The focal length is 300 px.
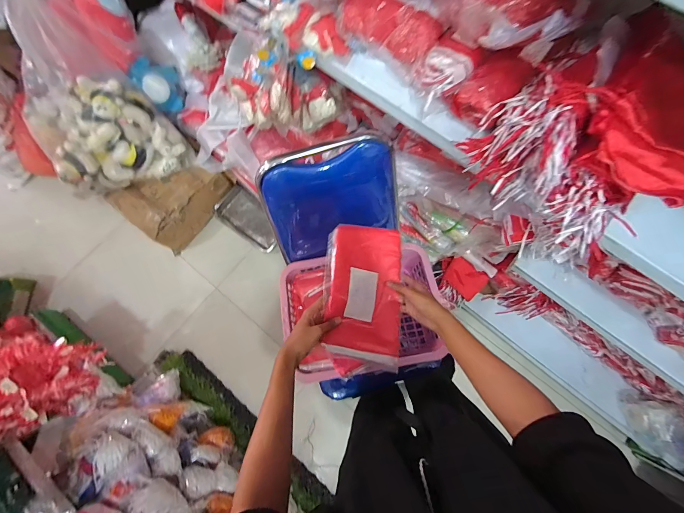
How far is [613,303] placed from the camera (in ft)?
2.804

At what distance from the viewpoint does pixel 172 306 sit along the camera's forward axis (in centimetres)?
149.6

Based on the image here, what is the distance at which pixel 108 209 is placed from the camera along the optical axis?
173.3 cm

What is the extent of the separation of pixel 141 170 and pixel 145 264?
462 mm

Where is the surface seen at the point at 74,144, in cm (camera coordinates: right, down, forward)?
(-97.8, -41.0, 111.3)

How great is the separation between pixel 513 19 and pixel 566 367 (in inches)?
45.63

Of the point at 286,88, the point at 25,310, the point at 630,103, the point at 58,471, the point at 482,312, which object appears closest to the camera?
the point at 630,103

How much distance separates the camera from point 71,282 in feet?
4.544

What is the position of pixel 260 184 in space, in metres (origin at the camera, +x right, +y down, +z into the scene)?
(-0.178, -0.158, 0.665)

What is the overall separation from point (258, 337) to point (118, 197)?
878 mm

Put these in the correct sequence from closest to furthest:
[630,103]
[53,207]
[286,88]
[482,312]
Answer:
[630,103] < [286,88] < [482,312] < [53,207]

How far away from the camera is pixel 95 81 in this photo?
41.55 inches

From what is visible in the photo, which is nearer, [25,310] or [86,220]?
[25,310]

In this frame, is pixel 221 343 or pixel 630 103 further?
pixel 221 343

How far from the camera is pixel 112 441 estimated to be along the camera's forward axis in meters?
0.852

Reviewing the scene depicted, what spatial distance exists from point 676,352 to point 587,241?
563 mm

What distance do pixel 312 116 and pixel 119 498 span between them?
1160 mm

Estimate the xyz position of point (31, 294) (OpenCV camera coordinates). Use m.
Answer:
(-1.420, 0.172, 1.393)

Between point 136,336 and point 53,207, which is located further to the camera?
point 53,207

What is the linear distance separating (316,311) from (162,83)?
4.190 feet

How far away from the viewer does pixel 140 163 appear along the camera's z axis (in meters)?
1.201

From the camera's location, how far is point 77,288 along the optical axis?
54.38 inches

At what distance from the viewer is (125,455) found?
85.5 cm
